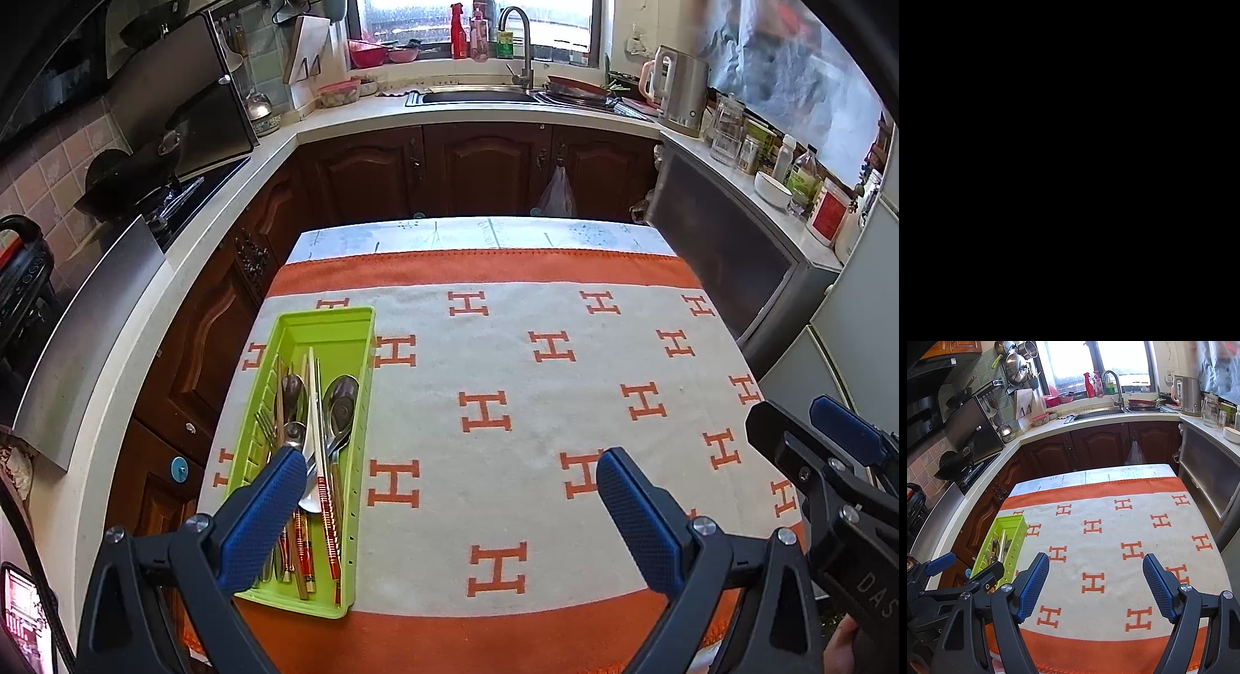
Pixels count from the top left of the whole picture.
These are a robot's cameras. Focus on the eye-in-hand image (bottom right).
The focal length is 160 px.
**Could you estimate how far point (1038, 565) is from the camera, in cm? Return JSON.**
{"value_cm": 10.4}

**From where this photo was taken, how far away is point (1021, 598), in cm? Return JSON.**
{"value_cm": 7.3}

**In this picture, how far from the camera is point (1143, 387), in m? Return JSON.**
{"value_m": 1.044}

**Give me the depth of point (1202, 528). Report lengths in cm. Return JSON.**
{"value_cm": 29.0}

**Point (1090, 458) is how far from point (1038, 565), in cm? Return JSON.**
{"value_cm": 100.7}

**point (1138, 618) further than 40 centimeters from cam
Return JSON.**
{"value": false}

